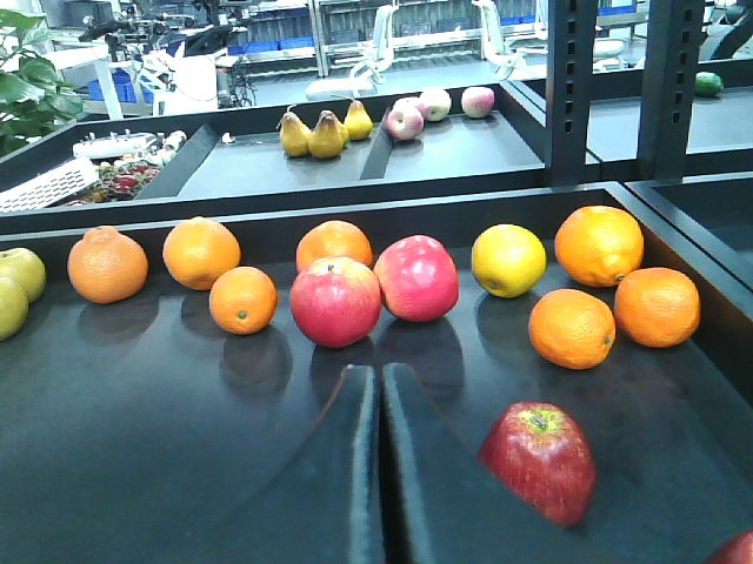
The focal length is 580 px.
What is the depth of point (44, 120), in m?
2.279
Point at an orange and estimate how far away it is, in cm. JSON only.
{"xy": [657, 300], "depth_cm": 52.6}
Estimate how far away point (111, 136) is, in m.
1.389
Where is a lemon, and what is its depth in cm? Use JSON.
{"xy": [508, 255], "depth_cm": 63.1}
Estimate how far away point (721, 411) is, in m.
0.474
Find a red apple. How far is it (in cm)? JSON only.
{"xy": [417, 273], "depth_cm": 59.3}
